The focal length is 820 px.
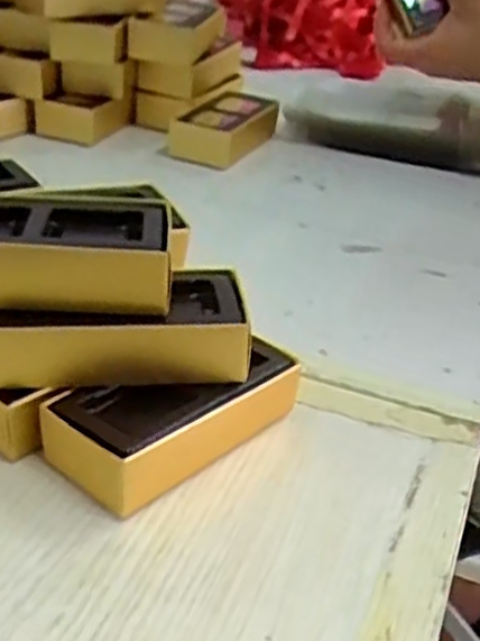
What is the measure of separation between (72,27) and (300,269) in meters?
0.293

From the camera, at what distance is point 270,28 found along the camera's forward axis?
3.440 ft

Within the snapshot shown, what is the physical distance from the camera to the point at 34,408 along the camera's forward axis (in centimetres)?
35.1

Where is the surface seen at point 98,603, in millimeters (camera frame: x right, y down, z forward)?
(-54, 107, 301)

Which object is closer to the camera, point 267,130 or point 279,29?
point 267,130

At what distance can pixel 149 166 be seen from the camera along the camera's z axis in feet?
2.240

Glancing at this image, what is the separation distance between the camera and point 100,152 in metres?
0.695

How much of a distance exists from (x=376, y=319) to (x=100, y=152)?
30.9cm

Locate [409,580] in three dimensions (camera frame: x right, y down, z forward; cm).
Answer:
(6.9, 10.5, 32.7)

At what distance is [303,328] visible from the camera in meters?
0.490

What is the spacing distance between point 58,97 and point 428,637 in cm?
55.3

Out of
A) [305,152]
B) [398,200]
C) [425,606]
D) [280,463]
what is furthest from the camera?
[305,152]

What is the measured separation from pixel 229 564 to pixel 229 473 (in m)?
0.054

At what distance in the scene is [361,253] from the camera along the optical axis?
58.9 cm

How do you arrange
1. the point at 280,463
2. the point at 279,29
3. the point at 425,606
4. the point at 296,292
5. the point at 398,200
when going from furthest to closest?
the point at 279,29 → the point at 398,200 → the point at 296,292 → the point at 280,463 → the point at 425,606

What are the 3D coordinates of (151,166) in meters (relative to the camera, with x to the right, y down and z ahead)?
(-0.072, -0.125, 0.683)

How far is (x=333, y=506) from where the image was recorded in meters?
0.359

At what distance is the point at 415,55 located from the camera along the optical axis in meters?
0.726

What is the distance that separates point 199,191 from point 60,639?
42.5 centimetres

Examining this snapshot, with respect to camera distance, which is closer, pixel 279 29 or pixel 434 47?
pixel 434 47

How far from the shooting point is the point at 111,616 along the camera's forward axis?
0.295 meters

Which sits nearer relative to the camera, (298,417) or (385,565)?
(385,565)

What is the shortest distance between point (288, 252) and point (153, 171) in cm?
16.6
